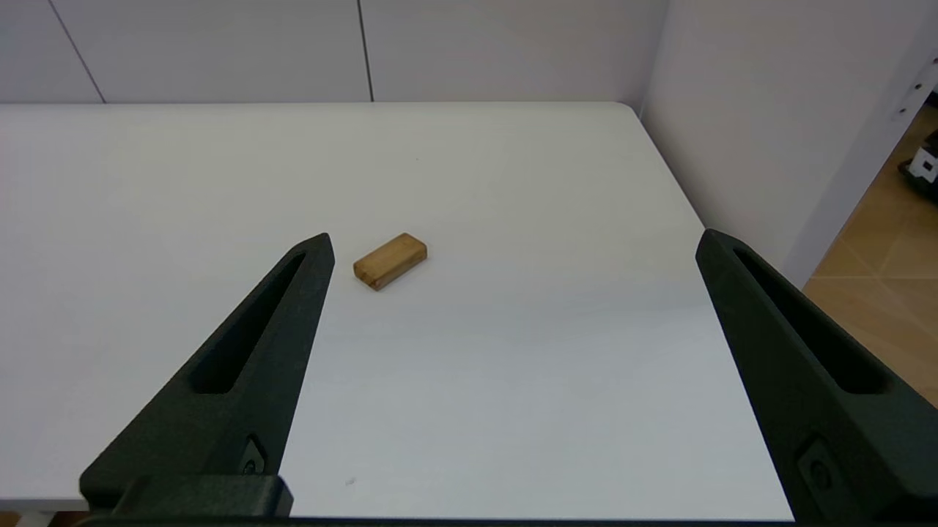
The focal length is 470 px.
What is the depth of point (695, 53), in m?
0.526
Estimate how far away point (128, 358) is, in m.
0.333
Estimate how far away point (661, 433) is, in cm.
28.7
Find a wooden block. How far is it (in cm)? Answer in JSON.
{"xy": [399, 255], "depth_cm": 40.1}
